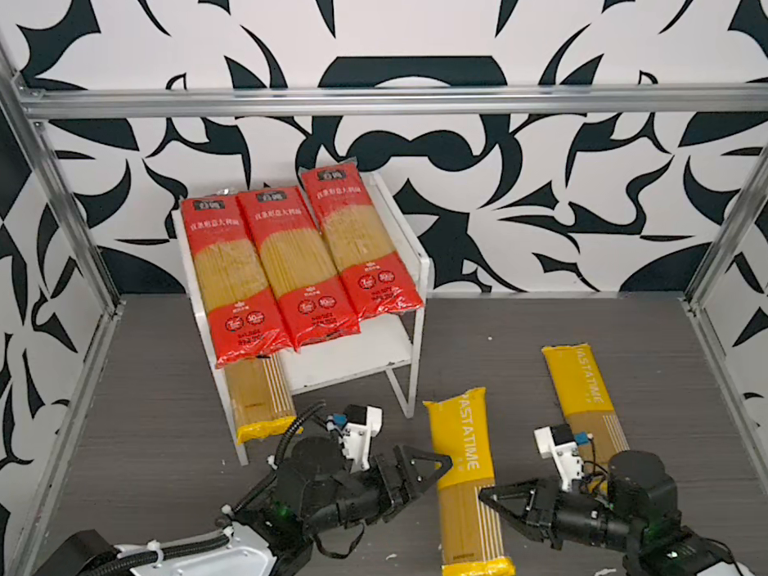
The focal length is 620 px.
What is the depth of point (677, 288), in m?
1.293
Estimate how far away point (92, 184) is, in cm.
108.7
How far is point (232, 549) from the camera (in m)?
0.593
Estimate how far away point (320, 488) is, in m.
0.661
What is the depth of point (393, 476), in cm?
73.2
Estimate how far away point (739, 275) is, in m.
1.168
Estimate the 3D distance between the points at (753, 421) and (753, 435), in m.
0.028
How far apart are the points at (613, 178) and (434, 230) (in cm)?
32.6
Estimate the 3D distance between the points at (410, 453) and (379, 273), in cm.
22.2
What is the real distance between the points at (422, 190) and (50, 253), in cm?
66.2
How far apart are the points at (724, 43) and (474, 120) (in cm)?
37.3
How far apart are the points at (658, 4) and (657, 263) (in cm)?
50.2
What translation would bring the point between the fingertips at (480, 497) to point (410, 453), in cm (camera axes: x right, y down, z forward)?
-9.2, -6.3, -4.4
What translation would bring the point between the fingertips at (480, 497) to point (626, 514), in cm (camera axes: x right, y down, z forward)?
13.7, -1.0, -12.3
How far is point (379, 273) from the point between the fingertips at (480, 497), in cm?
31.1
